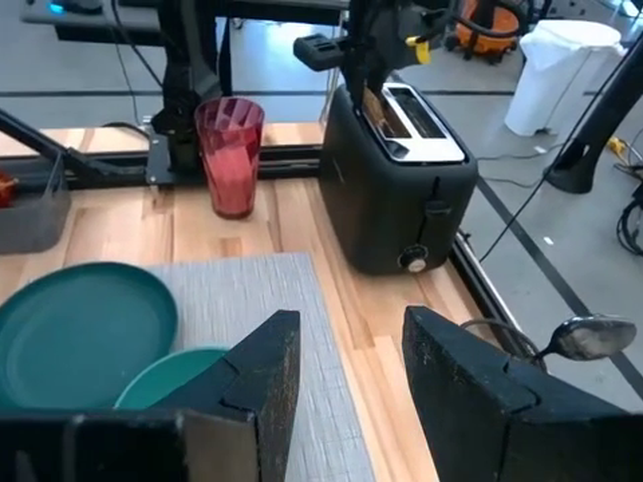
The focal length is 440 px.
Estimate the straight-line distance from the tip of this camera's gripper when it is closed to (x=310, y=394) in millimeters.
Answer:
384

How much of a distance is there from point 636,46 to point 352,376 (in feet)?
7.57

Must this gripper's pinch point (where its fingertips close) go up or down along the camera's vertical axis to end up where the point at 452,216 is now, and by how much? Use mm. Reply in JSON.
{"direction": "up", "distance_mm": 49}

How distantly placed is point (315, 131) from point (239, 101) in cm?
27.9

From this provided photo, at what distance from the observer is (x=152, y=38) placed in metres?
1.04

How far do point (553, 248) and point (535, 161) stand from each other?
0.79 meters

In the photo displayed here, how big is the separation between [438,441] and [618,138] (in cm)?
345.0

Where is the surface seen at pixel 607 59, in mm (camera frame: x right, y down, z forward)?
(1660, -1054, 2539)

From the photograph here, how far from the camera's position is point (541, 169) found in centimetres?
252.6

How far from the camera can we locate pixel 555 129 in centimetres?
287.9

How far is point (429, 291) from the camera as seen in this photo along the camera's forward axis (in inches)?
23.38

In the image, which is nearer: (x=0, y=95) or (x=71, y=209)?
(x=71, y=209)

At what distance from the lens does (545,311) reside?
1.72 meters

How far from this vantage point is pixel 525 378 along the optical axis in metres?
0.07

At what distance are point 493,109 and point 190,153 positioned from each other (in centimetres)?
288.2

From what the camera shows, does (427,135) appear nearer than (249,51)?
Yes

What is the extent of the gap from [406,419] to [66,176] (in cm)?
56.1

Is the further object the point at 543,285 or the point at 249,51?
the point at 249,51

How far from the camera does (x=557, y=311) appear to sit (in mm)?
1726

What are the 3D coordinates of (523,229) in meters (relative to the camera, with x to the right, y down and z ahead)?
(0.958, -0.054, 2.077)

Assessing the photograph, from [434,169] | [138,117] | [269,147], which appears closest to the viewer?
[434,169]

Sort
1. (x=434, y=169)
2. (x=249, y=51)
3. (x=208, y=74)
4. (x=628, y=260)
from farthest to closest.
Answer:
(x=249, y=51) → (x=628, y=260) → (x=208, y=74) → (x=434, y=169)

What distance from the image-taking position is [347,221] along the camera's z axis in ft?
1.91

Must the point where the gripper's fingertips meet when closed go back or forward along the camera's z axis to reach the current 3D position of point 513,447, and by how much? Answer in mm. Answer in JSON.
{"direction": "back", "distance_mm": 48}

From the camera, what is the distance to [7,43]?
2932 mm

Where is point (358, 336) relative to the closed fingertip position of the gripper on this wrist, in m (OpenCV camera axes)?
(0.036, 0.096, 0.417)

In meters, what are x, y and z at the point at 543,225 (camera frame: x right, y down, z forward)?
(1.076, -0.075, 2.121)
